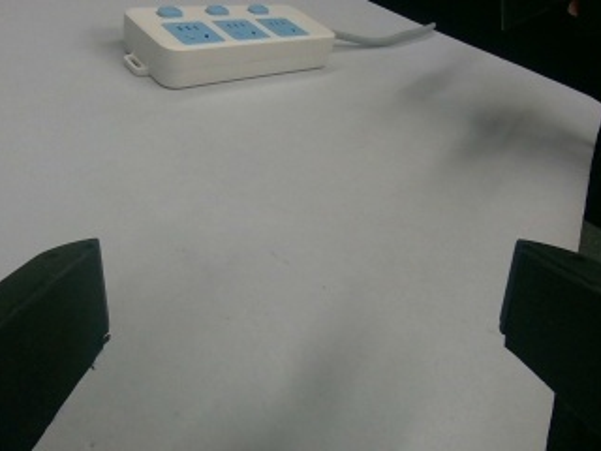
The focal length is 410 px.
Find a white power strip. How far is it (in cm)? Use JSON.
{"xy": [196, 46], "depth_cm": 26.9}
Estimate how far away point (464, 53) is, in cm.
47.9
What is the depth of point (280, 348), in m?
0.16
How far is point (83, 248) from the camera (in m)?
0.08
